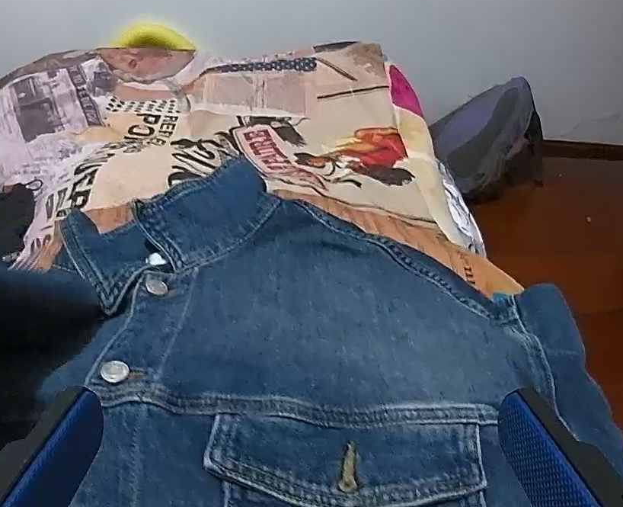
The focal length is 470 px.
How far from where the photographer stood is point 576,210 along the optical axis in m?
1.490

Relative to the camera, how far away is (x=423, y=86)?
1601mm

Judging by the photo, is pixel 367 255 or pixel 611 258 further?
pixel 611 258

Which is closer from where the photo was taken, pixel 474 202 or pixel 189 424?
pixel 189 424

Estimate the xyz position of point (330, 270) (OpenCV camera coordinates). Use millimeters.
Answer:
(14, 12, 332)

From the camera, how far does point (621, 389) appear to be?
90.1 centimetres

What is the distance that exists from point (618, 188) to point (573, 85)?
0.461m

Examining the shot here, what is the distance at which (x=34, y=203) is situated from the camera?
1.726 ft

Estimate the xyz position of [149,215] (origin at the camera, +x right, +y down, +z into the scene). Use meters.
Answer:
(-0.132, -0.032, 0.368)

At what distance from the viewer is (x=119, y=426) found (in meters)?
0.208

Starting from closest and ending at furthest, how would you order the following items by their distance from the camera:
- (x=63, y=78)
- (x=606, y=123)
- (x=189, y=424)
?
(x=189, y=424) → (x=63, y=78) → (x=606, y=123)

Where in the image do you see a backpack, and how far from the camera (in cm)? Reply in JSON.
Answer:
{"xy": [493, 139], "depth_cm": 138.0}

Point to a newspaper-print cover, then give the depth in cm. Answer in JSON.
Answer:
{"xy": [234, 122], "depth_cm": 69.3}

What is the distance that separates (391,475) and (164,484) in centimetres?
10.3

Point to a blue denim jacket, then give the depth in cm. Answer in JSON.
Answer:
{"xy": [311, 367], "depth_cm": 25.6}

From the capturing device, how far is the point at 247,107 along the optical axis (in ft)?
2.345

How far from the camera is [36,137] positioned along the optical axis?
0.619m

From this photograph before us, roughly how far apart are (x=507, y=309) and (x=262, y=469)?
0.223 meters

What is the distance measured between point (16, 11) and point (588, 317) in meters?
2.014

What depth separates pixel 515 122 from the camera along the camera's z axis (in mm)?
1357
